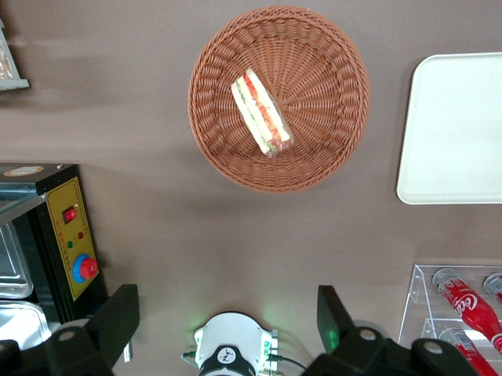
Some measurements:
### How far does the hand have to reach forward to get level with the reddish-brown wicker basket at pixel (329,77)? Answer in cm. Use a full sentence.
The reddish-brown wicker basket lies ahead of the gripper tips, along the gripper axis, by 38.0 cm.

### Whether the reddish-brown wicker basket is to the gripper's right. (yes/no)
Yes

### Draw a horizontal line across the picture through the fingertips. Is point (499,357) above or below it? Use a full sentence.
In the picture, point (499,357) is below the fingertips.

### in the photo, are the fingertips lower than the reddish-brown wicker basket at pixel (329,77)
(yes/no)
Yes.

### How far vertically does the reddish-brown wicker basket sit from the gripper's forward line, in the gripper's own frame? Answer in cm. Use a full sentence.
In the wrist camera image, the vertical offset of the reddish-brown wicker basket from the gripper's pointing line is 18.4 cm up.

